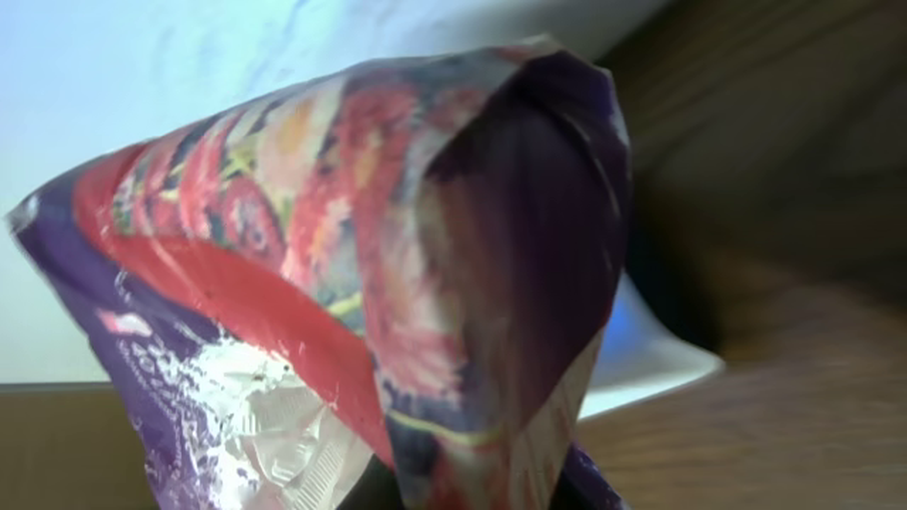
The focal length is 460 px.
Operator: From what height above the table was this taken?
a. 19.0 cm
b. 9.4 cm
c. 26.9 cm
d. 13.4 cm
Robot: a.
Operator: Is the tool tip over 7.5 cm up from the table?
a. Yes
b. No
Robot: a.
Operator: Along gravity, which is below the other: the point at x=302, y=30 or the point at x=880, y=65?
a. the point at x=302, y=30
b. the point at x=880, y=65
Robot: b.
